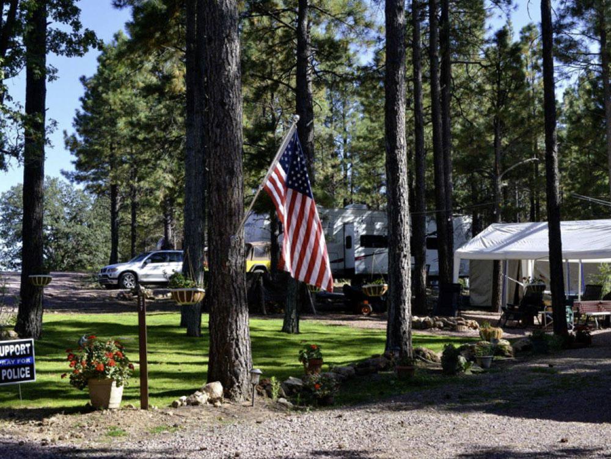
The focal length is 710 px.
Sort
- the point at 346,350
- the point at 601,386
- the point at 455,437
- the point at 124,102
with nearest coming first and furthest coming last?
the point at 455,437 < the point at 601,386 < the point at 346,350 < the point at 124,102

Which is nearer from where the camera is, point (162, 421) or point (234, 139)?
point (162, 421)

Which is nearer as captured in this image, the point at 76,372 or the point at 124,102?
the point at 76,372

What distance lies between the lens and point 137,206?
123 ft

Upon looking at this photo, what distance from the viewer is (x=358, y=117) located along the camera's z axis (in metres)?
37.8

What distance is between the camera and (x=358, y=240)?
84.4ft

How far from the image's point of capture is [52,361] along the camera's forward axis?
33.0 feet

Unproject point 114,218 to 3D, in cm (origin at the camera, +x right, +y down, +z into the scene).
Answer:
(-954, -53, 3525)

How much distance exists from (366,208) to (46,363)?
18.5 meters

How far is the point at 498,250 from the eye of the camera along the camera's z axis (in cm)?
1786

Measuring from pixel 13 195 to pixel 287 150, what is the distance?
45.9 m

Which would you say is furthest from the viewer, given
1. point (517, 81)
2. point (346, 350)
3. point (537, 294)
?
point (517, 81)

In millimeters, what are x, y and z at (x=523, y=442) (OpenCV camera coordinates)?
(1784, 1744, 5777)

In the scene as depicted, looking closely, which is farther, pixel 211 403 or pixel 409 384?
pixel 409 384

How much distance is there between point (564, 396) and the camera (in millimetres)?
8008

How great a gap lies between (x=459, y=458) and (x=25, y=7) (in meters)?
9.84

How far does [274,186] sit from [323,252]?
37.2 inches

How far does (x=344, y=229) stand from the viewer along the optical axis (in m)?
25.7

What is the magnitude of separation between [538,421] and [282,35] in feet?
46.4

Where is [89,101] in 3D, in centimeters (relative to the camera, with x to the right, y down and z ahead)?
(-1043, -615, 3406)

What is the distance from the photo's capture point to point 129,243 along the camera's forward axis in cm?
5153

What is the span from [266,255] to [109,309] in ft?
25.0

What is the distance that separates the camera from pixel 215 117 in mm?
7707
